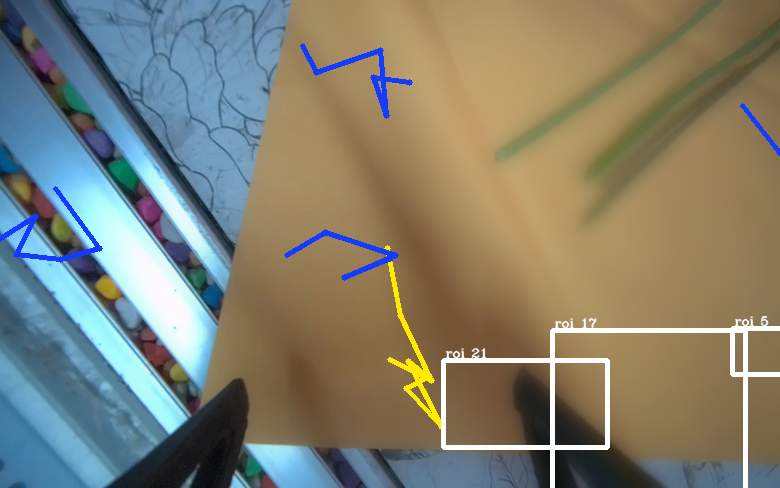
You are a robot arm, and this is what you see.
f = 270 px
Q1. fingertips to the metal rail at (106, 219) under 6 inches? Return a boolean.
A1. True

